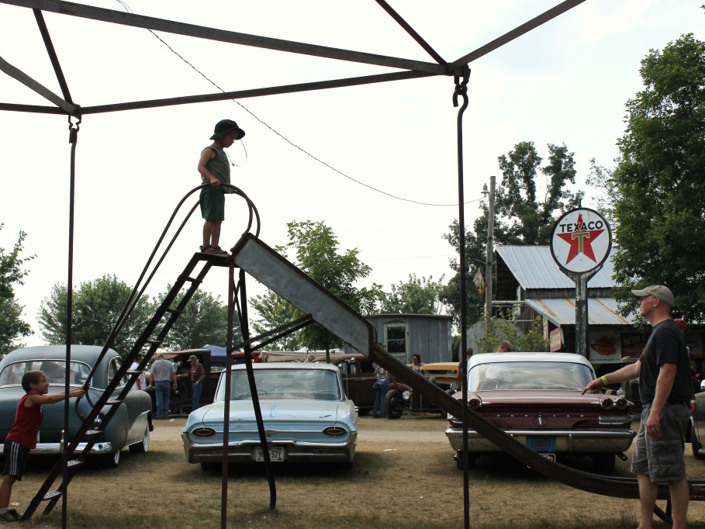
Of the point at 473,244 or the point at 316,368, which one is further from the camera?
the point at 473,244

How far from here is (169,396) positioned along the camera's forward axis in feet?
72.7

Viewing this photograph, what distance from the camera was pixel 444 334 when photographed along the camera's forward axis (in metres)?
31.7

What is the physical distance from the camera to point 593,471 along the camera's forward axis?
10.3m

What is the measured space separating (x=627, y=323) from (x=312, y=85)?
80.9 ft

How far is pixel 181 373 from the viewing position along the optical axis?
25.0 m

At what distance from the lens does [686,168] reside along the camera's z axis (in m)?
24.4

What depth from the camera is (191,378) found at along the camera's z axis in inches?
879

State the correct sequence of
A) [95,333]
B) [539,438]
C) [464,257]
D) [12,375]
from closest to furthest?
[464,257] → [539,438] → [12,375] → [95,333]

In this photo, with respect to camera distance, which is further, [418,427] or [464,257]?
[418,427]

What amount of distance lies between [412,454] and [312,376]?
234 cm

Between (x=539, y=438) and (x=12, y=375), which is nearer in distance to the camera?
(x=539, y=438)

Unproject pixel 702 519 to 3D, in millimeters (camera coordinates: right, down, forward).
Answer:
(3182, 2318, 7445)

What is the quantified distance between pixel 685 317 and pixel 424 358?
9.81 m

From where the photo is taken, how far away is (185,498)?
8675 mm

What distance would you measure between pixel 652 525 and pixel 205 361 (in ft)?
61.1

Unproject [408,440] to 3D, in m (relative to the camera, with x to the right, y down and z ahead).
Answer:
(1.03, 3.26, 15.10)

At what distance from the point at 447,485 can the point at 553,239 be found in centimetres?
459

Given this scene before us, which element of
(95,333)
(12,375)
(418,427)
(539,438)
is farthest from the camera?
(95,333)

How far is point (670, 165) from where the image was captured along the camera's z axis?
24.7 m

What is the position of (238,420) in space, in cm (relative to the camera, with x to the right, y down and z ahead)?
(-137, 187, 977)

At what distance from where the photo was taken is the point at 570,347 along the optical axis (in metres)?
31.8

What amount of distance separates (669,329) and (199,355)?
20546 mm
